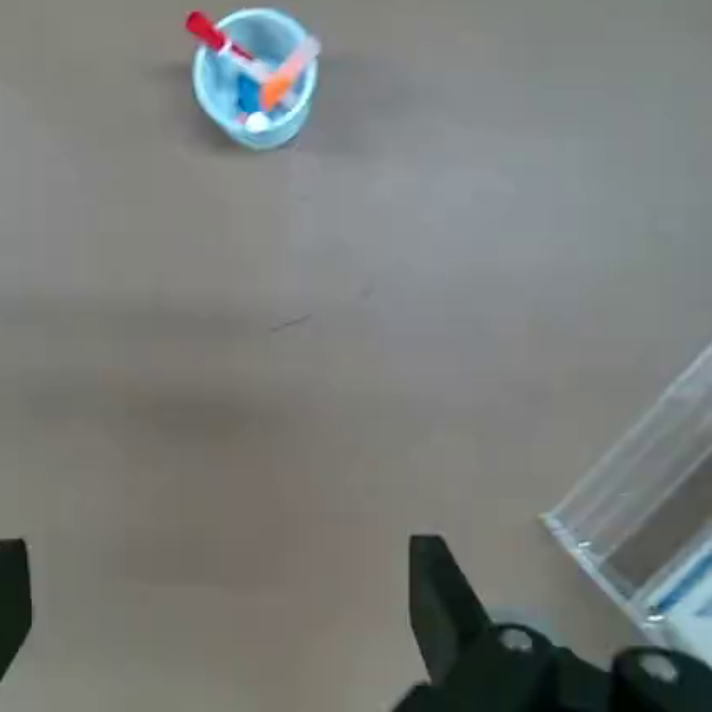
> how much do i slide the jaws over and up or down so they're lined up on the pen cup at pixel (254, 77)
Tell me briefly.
0.2 cm to the right and 20.0 cm up.
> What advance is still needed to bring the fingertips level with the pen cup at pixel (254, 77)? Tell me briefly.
Around 38.0 cm to go.
